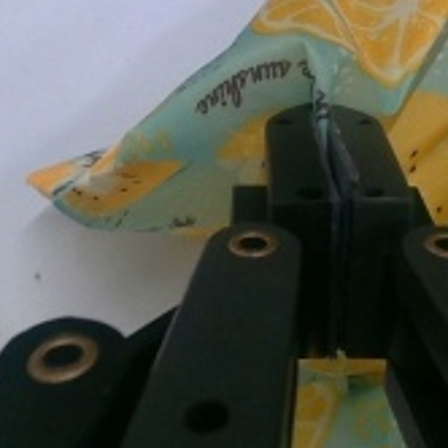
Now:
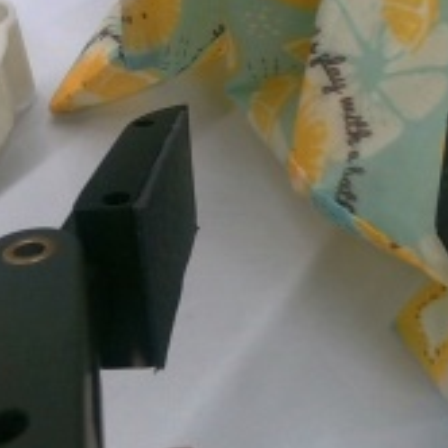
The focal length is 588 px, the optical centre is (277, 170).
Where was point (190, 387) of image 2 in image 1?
out of view
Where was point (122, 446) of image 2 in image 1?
out of view
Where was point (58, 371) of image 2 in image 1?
on the gripper
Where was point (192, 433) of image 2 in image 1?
out of view
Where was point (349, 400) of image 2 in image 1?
out of view
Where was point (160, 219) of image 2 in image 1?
on the gripper
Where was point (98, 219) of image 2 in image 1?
on the gripper
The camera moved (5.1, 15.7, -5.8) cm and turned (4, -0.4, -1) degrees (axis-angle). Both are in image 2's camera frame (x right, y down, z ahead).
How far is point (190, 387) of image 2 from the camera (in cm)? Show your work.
Same point in image 1: out of view, so can't triangulate
Depth by eye ≈ 16.6 cm
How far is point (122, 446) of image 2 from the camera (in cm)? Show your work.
Same point in image 1: out of view, so can't triangulate
Depth by eye ≈ 15.5 cm
